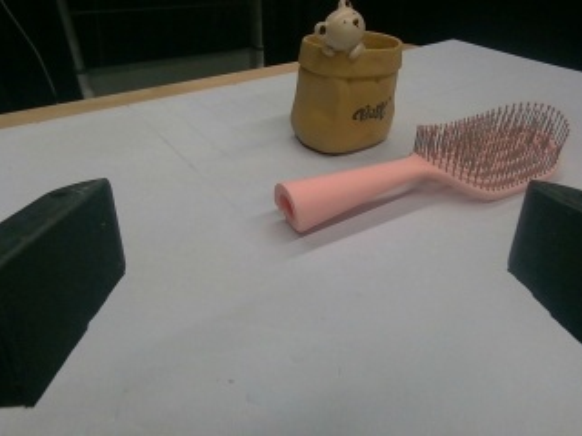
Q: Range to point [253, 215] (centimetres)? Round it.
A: About 25 centimetres
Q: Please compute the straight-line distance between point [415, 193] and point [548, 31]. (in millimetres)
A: About 639 millimetres
